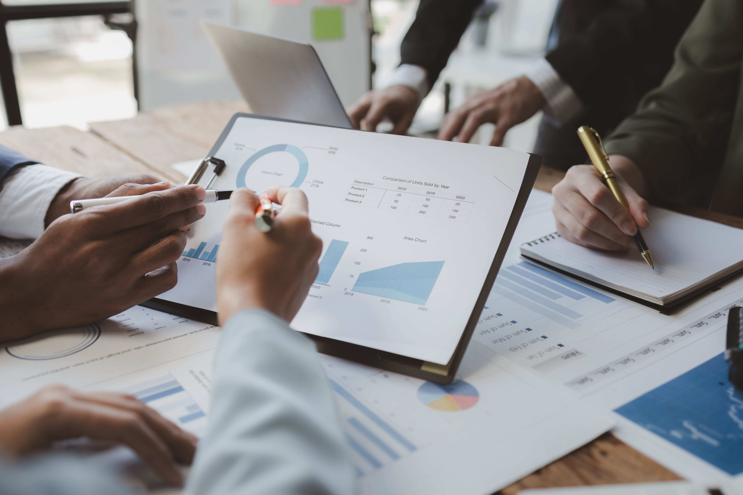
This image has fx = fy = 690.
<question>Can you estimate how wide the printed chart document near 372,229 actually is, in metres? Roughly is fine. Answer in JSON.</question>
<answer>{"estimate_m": 0.19}</answer>
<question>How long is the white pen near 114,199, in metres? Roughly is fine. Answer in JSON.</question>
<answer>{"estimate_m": 0.15}</answer>
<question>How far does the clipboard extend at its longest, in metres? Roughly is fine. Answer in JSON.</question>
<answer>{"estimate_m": 0.29}</answer>
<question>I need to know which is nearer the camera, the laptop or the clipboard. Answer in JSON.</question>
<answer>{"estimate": "clipboard"}</answer>
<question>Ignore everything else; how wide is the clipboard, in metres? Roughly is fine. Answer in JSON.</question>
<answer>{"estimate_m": 0.20}</answer>
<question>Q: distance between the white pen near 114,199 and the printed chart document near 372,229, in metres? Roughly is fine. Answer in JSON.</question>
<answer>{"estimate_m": 0.23}</answer>
